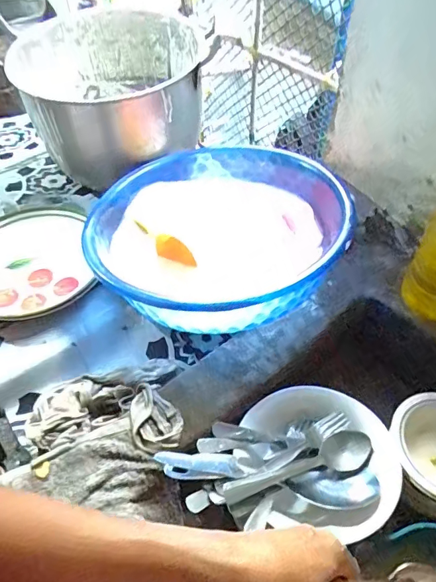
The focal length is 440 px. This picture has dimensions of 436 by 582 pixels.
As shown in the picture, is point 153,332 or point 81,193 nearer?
point 153,332

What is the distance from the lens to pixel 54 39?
2.572 feet

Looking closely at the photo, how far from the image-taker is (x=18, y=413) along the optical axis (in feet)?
1.77

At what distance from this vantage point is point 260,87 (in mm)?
761

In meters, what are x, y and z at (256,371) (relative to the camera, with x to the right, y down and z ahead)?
(0.046, 0.097, 0.527)

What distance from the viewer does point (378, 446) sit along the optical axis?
19.05 inches

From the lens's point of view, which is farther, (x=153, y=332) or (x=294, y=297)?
(x=153, y=332)

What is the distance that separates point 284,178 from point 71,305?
0.37 metres

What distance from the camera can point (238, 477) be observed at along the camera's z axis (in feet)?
1.42

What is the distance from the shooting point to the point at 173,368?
1.768ft

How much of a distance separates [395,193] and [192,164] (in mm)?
324

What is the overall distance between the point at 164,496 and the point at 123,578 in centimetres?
15.2

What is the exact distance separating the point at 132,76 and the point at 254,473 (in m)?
0.79

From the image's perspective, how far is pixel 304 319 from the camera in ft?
1.86

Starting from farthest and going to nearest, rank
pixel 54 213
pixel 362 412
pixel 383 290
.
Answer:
pixel 54 213, pixel 383 290, pixel 362 412

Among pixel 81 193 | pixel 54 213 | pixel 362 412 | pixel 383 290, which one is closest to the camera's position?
pixel 362 412

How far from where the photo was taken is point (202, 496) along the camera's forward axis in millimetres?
422

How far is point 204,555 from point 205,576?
1.2 centimetres

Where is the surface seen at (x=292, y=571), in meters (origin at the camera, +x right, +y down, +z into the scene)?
(0.050, 0.188, 0.293)

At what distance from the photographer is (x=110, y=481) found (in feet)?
1.43

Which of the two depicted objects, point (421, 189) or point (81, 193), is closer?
point (421, 189)

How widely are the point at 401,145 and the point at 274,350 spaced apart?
302mm

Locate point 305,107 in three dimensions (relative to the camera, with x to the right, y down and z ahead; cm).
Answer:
(14.6, -30.5, 72.7)
